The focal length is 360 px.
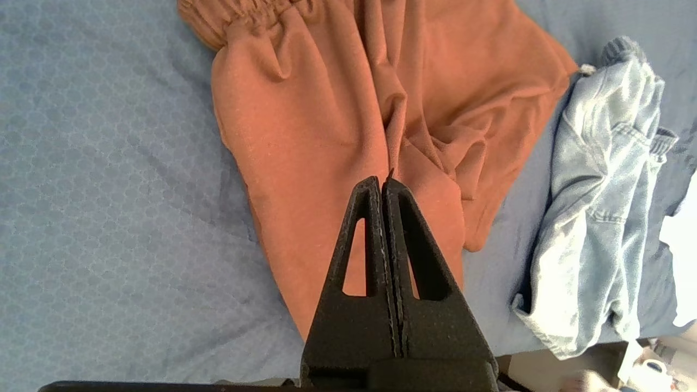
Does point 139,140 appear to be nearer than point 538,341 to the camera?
Yes

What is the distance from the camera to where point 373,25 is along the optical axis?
256mm

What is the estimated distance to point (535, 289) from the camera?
1.530 feet

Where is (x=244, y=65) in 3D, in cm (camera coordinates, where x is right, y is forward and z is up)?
(-6.1, 21.1, 8.0)

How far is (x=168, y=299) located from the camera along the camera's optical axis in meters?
0.238

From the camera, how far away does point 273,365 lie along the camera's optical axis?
29.7cm

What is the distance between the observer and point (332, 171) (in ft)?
0.787

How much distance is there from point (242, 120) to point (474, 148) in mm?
225

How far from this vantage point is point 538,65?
0.401m

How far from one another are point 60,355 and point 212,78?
0.627 feet

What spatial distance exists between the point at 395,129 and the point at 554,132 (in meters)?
0.329

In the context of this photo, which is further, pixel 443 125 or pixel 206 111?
pixel 443 125

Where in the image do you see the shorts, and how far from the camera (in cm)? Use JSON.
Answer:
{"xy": [338, 119], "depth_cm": 24.4}

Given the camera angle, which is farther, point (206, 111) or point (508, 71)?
point (508, 71)

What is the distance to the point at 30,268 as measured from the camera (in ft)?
0.644

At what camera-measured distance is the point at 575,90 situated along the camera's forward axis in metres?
0.471

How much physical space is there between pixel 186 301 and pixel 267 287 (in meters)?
0.059

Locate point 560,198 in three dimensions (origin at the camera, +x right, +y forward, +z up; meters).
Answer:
(0.292, 0.481, 0.003)
